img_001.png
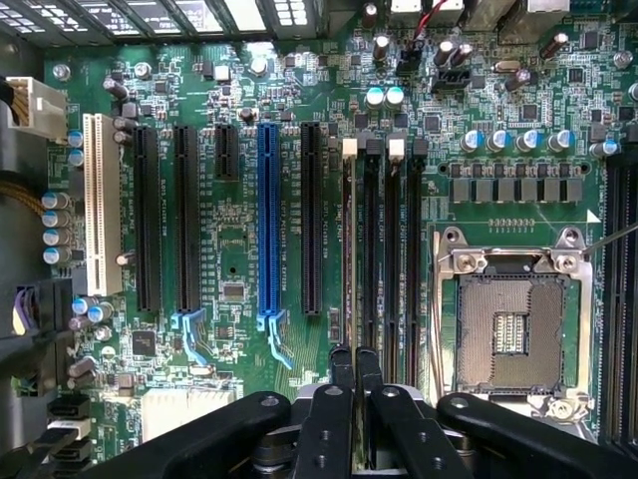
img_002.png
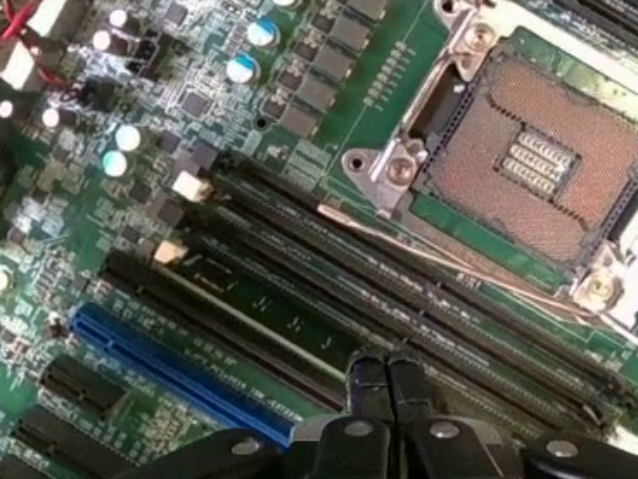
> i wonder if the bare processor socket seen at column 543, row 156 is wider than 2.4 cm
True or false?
True.
